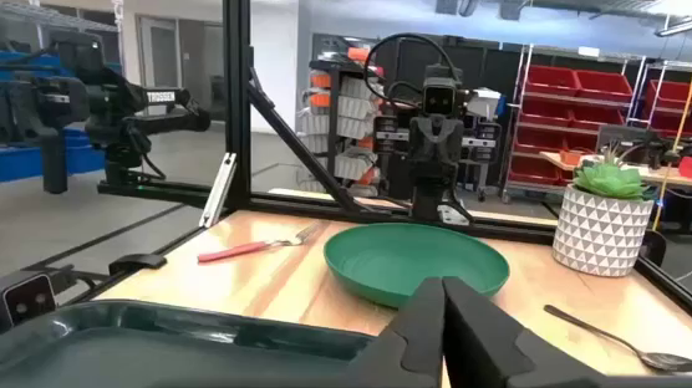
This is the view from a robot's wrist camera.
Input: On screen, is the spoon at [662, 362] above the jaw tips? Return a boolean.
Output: False.
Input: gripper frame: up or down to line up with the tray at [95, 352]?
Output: The gripper should go down.
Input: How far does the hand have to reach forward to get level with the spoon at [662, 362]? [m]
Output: The spoon at [662, 362]: 0.230 m.
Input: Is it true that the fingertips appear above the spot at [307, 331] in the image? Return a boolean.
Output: True.
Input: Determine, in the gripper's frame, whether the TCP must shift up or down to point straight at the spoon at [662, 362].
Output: Shift down.
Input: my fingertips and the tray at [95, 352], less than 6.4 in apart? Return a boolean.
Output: False
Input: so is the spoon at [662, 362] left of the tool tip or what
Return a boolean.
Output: False
